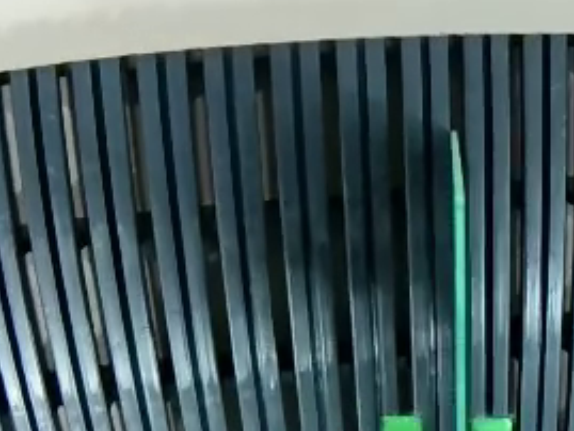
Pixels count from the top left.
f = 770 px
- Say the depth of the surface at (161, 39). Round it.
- 20 cm
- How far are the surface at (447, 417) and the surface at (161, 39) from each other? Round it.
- 13 cm
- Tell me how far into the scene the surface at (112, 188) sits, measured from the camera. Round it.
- 19 cm
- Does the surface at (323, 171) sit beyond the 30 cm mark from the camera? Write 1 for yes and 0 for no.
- 0
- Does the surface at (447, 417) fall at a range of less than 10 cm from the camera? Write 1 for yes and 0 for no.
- 0
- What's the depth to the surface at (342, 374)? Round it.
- 21 cm
